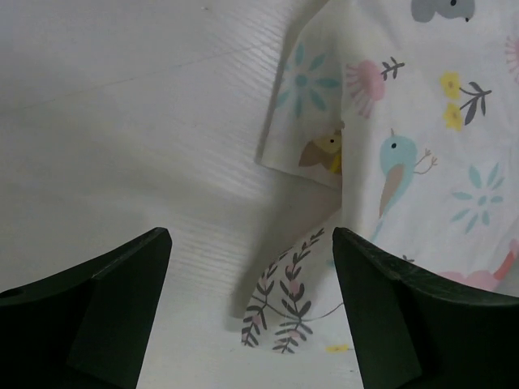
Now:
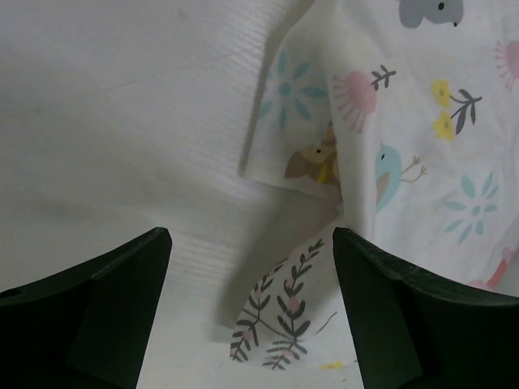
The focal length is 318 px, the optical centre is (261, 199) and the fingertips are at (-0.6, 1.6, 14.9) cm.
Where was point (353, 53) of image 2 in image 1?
[367, 44]
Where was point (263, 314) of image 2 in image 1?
[270, 299]
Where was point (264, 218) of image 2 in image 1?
[278, 205]
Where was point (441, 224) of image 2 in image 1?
[448, 213]
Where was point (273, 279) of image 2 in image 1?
[277, 267]
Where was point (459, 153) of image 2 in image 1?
[467, 144]
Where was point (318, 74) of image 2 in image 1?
[334, 65]
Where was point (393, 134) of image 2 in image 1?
[404, 121]
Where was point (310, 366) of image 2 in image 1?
[317, 348]
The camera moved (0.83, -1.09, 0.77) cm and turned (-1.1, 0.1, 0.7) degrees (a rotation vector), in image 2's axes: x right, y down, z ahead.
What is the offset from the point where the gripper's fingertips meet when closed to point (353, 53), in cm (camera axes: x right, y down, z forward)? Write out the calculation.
Match in image 1: (367, 44)
Lens distortion: small
Without the rotation = (367, 44) rotated by (1.1, -0.1, -0.7) degrees = (365, 35)
Parallax in y = 35 - 53 = -18 px
Pixels from centre = 35 - 199 = -164 px
Depth = (focal length * move down - pixels from centre * move ahead) / parallax = (318 * (-1.09) - (-164) * 0.77) / (-18) = (-346.62 - (-126.28)) / (-18) = -220.34 / (-18) = 12.2 cm
Right of the camera = (x - centre x) * depth / focal length = (353 - 261) * 12.2 / 318 = 3.5 cm
Down from the camera = (y - centre y) * depth / focal length = (53 - 199) * 12.2 / 318 = -5.6 cm
Offset = (right, down, depth) - fingertips = (3.5, -5.6, 12.2) - (-0.6, 1.6, 14.9) = (4.1, -7.2, -2.7) cm
Between the fingers? no
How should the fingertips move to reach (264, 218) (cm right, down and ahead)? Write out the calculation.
Match in image 1: (278, 205)
Lens distortion: small
Without the rotation = (278, 205) rotated by (1.1, -0.1, -0.7) degrees = (277, 199)
Parallax in y = 199 - 218 = -19 px
Pixels from centre = 199 - 199 = 0 px
Depth = (focal length * move down - pixels from centre * move ahead) / parallax = (318 * (-1.09) - 0 * 0.77) / (-19) = (-346.62 - 0) / (-19) = -346.62 / (-19) = 18.2 cm
Right of the camera = (x - centre x) * depth / focal length = (264 - 261) * 18.2 / 318 = 0.2 cm
Down from the camera = (y - centre y) * depth / focal length = (218 - 199) * 18.2 / 318 = 1.1 cm
Offset = (right, down, depth) - fingertips = (0.2, 1.1, 18.2) - (-0.6, 1.6, 14.9) = (0.8, -0.5, 3.3) cm
Between the fingers? no
